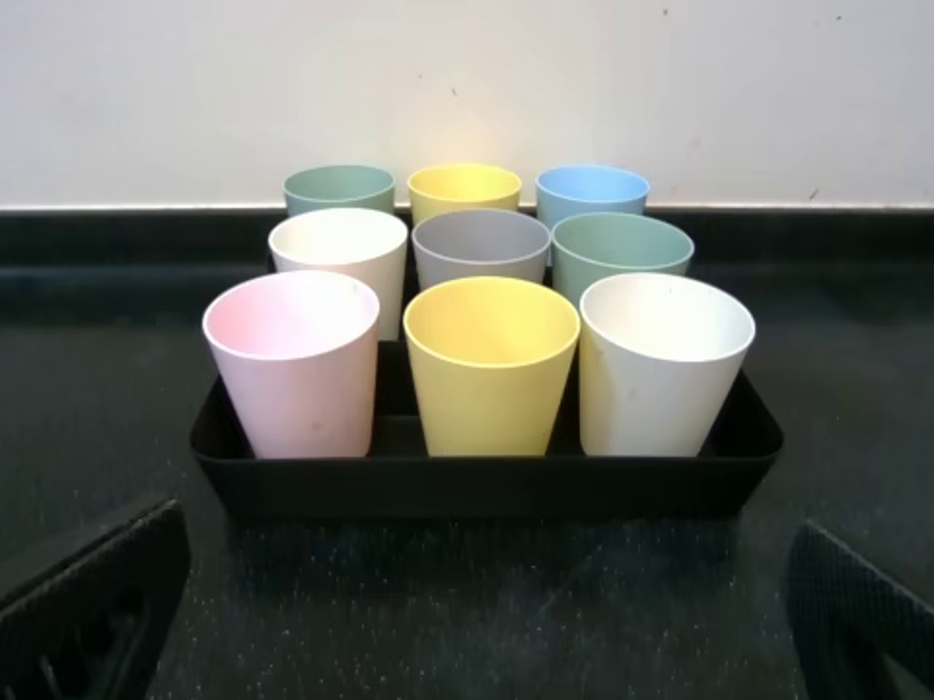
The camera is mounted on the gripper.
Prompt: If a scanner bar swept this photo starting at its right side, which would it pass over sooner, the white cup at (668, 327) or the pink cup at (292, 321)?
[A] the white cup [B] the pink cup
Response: [A] the white cup

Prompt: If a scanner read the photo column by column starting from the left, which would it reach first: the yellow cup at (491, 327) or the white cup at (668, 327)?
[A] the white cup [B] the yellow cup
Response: [B] the yellow cup

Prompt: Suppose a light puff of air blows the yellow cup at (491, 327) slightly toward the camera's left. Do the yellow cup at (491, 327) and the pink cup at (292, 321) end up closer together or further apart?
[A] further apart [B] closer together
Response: [B] closer together

